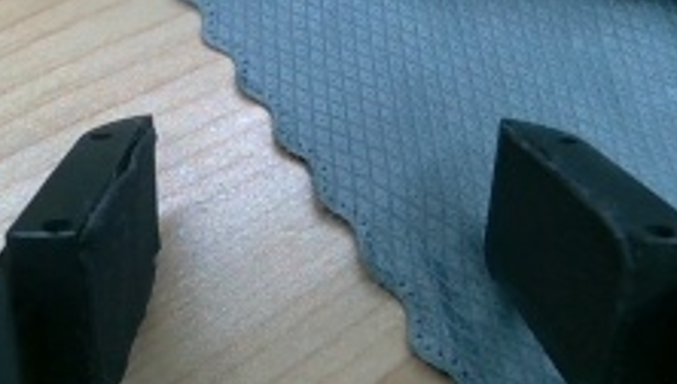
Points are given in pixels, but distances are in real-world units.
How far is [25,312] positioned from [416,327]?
60 mm

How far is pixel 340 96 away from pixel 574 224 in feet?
0.188

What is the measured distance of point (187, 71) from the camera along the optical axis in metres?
0.122

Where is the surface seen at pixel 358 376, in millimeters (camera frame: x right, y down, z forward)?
(3, 27, 102)

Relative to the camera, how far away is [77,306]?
0.215ft

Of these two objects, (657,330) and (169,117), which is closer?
(657,330)

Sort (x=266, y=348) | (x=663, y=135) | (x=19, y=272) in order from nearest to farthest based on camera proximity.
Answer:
1. (x=19, y=272)
2. (x=266, y=348)
3. (x=663, y=135)

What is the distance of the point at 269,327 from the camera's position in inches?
4.07

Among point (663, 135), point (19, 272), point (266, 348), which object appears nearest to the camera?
point (19, 272)

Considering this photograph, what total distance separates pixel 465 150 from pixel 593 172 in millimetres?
42

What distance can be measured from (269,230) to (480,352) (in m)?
0.037

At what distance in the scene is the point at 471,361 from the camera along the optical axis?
10.5 centimetres

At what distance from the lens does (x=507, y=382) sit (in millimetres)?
104

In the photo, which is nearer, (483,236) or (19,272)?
(19,272)

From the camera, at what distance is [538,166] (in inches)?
3.26

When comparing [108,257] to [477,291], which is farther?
[477,291]

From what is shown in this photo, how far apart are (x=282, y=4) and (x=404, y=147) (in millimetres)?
39

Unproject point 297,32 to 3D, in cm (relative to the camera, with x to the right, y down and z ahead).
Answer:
(-0.8, -3.2, 12.9)

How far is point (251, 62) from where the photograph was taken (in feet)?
0.408

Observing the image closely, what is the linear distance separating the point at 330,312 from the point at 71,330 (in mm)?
47

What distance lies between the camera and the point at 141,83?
0.393 ft

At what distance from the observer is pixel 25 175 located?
0.109m

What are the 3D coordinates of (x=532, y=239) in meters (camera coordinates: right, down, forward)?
(0.023, 0.006, 0.085)
